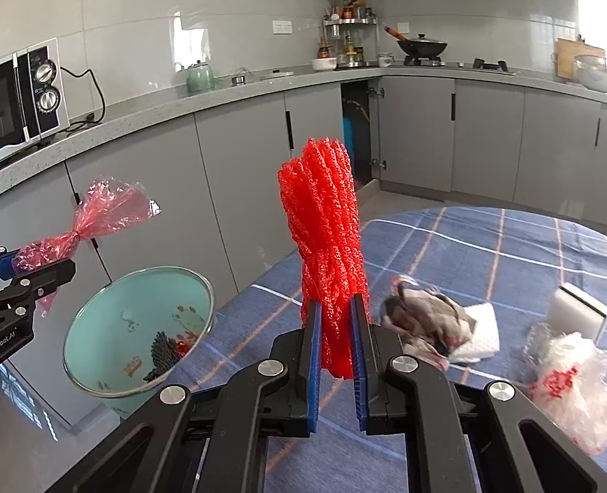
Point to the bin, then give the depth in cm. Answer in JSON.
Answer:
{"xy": [93, 337], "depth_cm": 36.6}

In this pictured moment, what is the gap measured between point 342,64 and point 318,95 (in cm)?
101.7

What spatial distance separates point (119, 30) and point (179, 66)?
36.8 centimetres

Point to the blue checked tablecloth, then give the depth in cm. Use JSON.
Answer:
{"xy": [515, 260], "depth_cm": 32.3}

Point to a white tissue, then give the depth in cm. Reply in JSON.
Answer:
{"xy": [482, 337], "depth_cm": 22.4}

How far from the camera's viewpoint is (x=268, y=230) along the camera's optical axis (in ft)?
3.989

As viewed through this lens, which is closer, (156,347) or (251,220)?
(156,347)

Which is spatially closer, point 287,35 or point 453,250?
point 453,250

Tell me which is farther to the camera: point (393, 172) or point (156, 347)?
point (393, 172)

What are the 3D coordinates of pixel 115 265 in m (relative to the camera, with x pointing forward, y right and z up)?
(0.740, -0.502, -0.057)

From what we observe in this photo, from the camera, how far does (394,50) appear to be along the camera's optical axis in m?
1.899

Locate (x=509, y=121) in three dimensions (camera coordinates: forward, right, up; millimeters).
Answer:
(1278, 1043, 629)

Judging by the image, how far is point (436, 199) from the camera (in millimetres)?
1774

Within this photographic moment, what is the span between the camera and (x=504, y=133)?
1.325m

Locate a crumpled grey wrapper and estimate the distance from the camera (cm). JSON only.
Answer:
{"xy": [417, 316], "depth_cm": 21.9}

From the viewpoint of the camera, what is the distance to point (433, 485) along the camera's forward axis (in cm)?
4.1

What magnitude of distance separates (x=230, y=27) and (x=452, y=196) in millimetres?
1582

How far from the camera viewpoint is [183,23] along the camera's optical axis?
1.153 metres

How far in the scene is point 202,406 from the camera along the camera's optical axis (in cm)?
7.3

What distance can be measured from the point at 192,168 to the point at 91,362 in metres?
0.647

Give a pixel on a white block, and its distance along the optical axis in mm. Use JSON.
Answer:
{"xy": [579, 309], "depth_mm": 181}

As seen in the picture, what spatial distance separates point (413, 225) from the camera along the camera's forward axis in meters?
0.409

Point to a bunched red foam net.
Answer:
(327,239)
